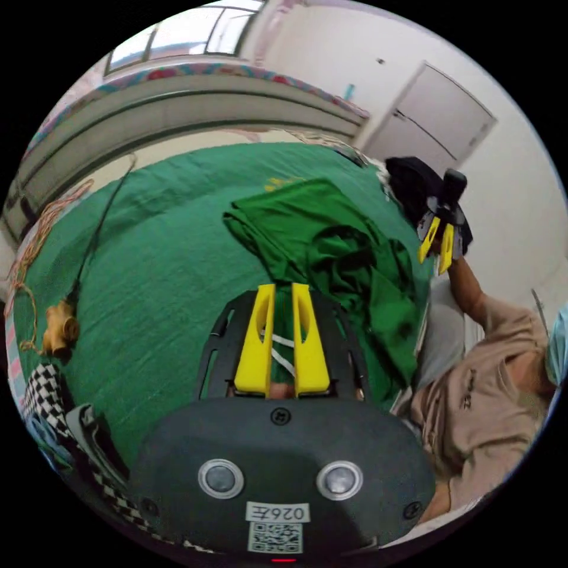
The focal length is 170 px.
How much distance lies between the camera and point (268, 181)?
43.1 cm

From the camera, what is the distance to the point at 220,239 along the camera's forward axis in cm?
30.9

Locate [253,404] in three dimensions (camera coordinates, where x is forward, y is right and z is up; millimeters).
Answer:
(49, -12, -40)

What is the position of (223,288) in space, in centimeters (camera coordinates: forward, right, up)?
(27.5, -11.1, 0.2)

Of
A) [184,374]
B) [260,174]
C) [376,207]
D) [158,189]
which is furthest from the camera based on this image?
[376,207]

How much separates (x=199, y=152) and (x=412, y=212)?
1036 mm

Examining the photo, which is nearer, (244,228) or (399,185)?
(244,228)

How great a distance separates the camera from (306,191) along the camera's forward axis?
1.526 ft

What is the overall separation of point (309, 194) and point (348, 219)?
145mm

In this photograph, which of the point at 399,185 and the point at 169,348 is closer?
the point at 169,348

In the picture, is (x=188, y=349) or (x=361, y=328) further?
(x=361, y=328)

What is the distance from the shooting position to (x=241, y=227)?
33.0cm

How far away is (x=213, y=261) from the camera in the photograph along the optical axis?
0.947ft

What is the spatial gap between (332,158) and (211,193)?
2.288 ft

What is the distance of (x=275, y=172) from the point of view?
1.515 ft

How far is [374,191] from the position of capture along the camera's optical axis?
68.4 cm

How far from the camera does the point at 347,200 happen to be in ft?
1.726

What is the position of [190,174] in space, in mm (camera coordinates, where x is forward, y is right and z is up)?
(345, -267, 317)

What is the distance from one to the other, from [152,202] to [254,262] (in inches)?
12.15

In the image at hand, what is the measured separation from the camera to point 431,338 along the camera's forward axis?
46.7 centimetres

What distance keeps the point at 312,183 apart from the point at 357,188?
0.866ft

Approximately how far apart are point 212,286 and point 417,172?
1.080 meters

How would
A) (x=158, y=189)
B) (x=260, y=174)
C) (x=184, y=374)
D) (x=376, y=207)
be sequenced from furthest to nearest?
1. (x=376, y=207)
2. (x=260, y=174)
3. (x=158, y=189)
4. (x=184, y=374)
